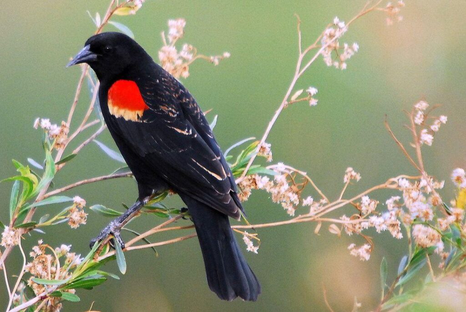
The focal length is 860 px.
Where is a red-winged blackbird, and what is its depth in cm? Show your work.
Location: (170, 153)
Edges: (103, 34), (250, 299)
Size in pixels = √((250 - 103)² + (299 - 34)²) = 303 px
Actual size ≈ 20.5 cm
Depth = focal length · actual size / size in pixels = 860 · 20.5 / 303 = 58.2 cm
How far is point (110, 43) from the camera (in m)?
0.630
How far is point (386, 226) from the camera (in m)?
0.455
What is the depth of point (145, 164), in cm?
58.4
